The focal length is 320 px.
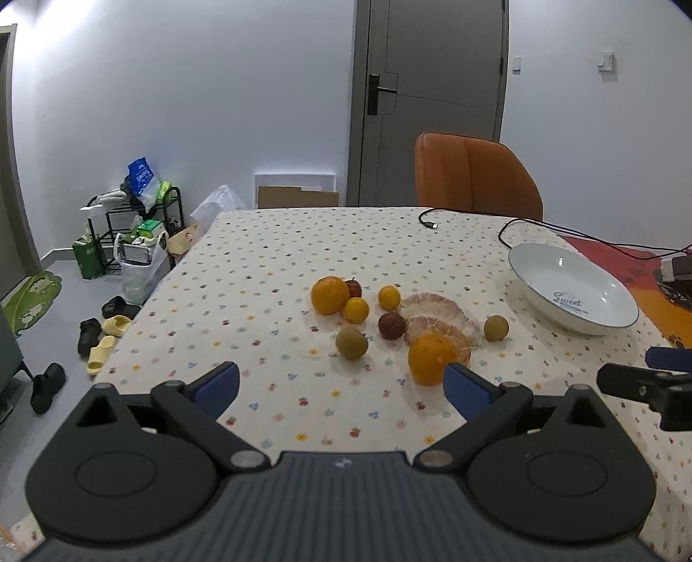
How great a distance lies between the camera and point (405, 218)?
0.58 metres

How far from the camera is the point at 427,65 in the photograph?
140.0cm

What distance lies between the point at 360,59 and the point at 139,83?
128.2cm

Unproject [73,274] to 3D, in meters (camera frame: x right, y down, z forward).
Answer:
(-1.952, -0.107, 1.720)

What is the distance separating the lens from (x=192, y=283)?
14.24 inches

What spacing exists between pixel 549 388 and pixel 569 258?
27.7 cm

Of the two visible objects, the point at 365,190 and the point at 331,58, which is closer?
the point at 331,58

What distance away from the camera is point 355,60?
4.529ft

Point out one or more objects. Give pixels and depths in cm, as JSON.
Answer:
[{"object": "orange chair", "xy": [476, 177], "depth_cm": 79.2}, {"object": "cluttered rack", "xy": [139, 225], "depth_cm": 150.7}, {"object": "empty white plate", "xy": [572, 294], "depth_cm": 37.3}]

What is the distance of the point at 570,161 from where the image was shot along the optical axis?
105.2 centimetres

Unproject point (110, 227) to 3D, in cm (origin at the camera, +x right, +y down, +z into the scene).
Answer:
(-156.6, -41.5, 171.7)

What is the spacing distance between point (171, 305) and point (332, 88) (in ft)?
5.20

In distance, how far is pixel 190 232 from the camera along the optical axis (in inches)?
65.28

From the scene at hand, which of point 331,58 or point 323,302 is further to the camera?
point 331,58

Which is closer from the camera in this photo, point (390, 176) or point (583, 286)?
point (583, 286)

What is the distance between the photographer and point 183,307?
1.052ft

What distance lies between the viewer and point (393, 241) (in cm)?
48.6

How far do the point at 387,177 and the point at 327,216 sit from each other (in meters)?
1.31
